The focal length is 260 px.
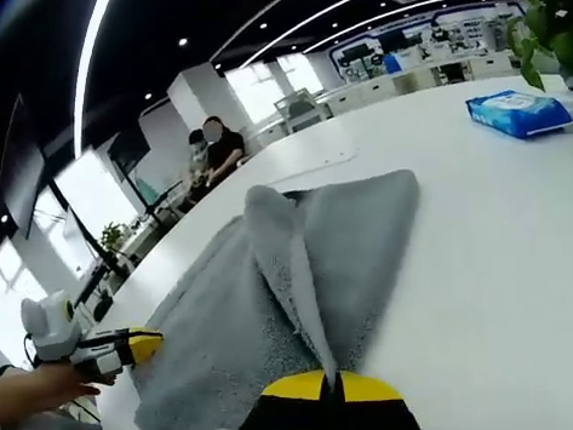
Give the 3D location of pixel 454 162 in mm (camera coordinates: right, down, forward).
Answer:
(193, -69, 249)

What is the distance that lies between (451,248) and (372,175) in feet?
0.64

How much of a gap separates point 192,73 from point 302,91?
6.785ft

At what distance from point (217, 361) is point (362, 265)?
0.452 feet

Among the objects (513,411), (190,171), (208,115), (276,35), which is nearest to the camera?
(513,411)

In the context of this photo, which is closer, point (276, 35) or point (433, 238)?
point (433, 238)

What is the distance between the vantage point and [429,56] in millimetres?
2220

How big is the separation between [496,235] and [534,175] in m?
0.10

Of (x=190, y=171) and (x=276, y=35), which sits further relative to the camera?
(x=276, y=35)

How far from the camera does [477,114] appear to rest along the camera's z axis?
0.30 metres

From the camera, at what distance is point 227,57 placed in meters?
4.27

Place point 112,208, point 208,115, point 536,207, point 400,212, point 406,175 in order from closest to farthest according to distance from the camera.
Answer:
point 536,207, point 400,212, point 406,175, point 112,208, point 208,115

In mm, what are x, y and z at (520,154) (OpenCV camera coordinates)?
(253, -82, 191)

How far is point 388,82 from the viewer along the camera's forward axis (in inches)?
83.53

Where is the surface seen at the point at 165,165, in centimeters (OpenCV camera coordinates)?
(-201.8, -86.7, 385.8)

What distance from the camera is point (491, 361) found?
0.08 metres

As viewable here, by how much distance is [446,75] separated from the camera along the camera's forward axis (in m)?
3.87

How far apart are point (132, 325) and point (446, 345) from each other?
1.610 feet

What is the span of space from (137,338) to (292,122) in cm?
279.4

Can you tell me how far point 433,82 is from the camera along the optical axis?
3263 millimetres

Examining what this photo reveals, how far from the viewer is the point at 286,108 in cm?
269.9

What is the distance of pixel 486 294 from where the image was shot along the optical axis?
10.9 cm
